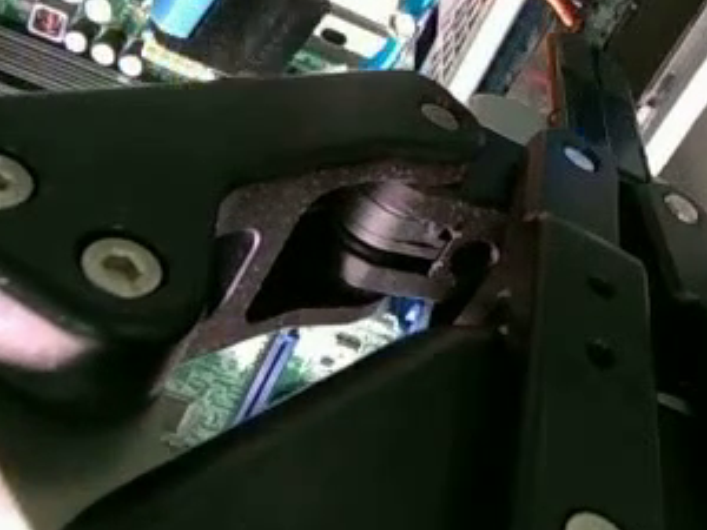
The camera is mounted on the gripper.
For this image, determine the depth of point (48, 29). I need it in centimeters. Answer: 31.2 cm
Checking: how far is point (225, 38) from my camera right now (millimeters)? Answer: 110 mm
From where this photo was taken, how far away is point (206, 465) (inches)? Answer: 2.7 in
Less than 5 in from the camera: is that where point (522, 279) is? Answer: yep
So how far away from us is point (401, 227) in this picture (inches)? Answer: 4.4 in
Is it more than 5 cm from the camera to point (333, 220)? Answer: yep
